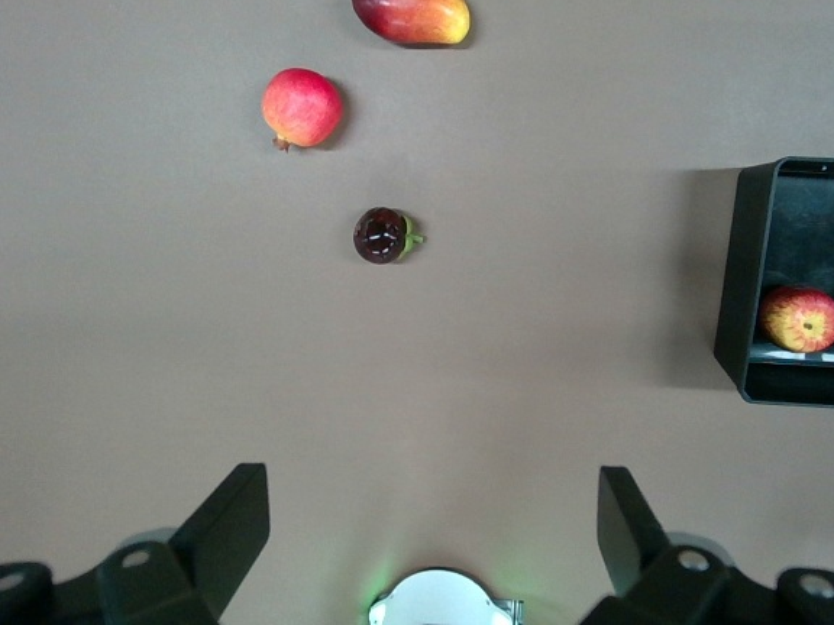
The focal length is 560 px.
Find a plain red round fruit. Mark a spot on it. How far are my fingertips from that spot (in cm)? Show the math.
Where the fingertips would meet: at (432, 496), depth ~ 16.4 cm
Plain red round fruit: at (300, 104), depth ~ 56.5 cm
Forward = object depth - fingertip depth = 56.5 - 16.4 = 40.1 cm
Right of the fingertips ~ -15.9 cm
Down from the fingertips ~ -24.3 cm
Distance = sqrt(forward**2 + right**2 + down**2) = sqrt(40.1**2 + (-15.9)**2 + (-24.3)**2) = 49.5 cm
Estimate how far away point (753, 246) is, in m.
0.55
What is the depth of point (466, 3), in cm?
59.3
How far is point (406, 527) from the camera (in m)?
0.72
